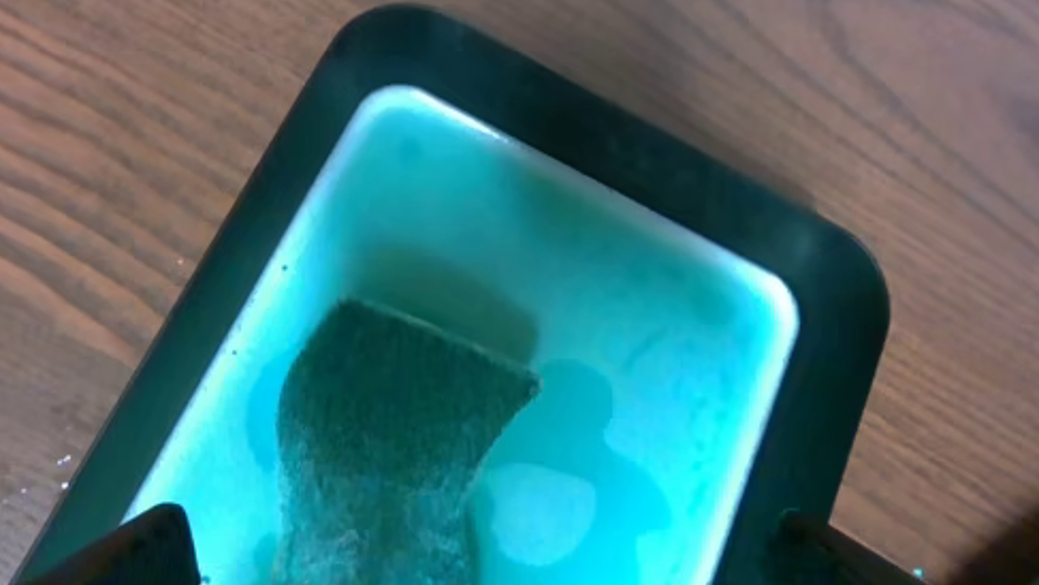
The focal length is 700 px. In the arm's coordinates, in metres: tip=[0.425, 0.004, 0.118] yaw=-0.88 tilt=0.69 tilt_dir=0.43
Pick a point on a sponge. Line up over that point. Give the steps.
Sponge: pixel (402, 402)
Spot straight below the gripper: (405, 496)
Error right in the image: about -0.002 m
Error up in the image: about 0.025 m
Image right, in the arm's axes = (cos(yaw), sin(yaw)) = (cos(-0.88), sin(-0.88)) = (0.637, -0.771)
Image up, in the arm's axes = (-sin(yaw), cos(yaw)) = (0.771, 0.637)
Move = error right * image right + error up * image up = -0.002 * (0.637, -0.771) + 0.025 * (0.771, 0.637) = (0.018, 0.017) m
Target = tip + move = (0.425, 0.004) + (0.018, 0.017) = (0.443, 0.021) m
Length of the move = sqrt(0.018^2 + 0.017^2) = 0.025 m
Lined up before moving (within 0.02 m)? 0.025 >= 0.02, so no
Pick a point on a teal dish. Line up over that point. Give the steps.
Teal dish: pixel (464, 195)
Spot straight below the gripper: (405, 496)
Error right in the image: about 0.019 m
Error up in the image: about 0.095 m
Image right, in the arm's axes = (cos(yaw), sin(yaw)) = (cos(-0.88), sin(-0.88)) = (0.637, -0.771)
Image up, in the arm's axes = (-sin(yaw), cos(yaw)) = (0.771, 0.637)
Move = error right * image right + error up * image up = 0.019 * (0.637, -0.771) + 0.095 * (0.771, 0.637) = (0.085, 0.046) m
Target = tip + move = (0.425, 0.004) + (0.085, 0.046) = (0.510, 0.050) m
Length of the move = sqrt(0.085^2 + 0.046^2) = 0.097 m
Lined up before moving (within 0.02 m)? 0.097 >= 0.02, so no
